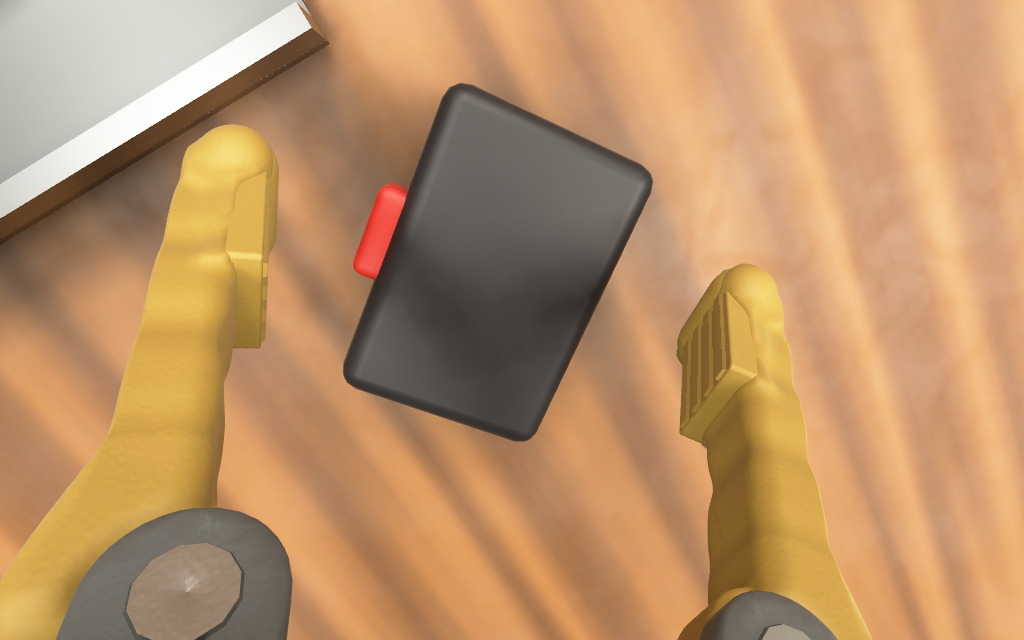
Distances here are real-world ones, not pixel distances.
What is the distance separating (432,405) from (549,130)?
0.083 m

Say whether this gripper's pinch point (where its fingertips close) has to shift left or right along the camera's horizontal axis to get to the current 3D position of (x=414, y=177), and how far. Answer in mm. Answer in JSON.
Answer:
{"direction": "left", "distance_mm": 23}

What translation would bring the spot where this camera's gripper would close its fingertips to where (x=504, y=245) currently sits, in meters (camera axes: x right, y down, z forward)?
(0.001, -0.003, 0.017)

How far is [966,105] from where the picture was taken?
0.673ft

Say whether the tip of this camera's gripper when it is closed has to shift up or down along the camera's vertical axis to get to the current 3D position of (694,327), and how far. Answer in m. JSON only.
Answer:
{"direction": "down", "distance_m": 0.019}

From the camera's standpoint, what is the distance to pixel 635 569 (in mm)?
251

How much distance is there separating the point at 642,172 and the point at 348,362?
97 millimetres

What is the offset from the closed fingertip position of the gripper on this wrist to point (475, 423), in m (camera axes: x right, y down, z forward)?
(-0.008, 0.047, 0.032)

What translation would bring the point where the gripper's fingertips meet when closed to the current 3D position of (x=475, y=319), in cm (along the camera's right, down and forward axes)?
(-0.8, 1.7, 2.2)

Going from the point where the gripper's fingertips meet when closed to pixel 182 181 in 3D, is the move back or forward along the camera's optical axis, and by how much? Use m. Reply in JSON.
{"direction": "back", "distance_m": 0.033}

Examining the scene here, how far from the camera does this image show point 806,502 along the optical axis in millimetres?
87

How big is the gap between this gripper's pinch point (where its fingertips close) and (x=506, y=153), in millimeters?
28

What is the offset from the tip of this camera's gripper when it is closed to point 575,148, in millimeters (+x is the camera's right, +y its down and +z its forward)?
(19, -28, 12)

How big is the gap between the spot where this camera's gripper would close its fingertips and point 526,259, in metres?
0.020

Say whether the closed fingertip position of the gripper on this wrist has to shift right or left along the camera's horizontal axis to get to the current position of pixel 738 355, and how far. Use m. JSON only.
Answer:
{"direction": "right", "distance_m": 0.047}

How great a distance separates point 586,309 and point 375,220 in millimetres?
63

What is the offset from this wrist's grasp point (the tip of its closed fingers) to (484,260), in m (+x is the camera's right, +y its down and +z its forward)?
(-0.005, 0.001, 0.017)

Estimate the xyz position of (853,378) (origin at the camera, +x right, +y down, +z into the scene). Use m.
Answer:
(0.142, 0.024, 0.234)

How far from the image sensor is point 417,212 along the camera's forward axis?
0.147 metres

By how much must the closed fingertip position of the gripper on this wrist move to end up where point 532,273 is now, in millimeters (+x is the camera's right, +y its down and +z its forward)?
(8, 4, 20)
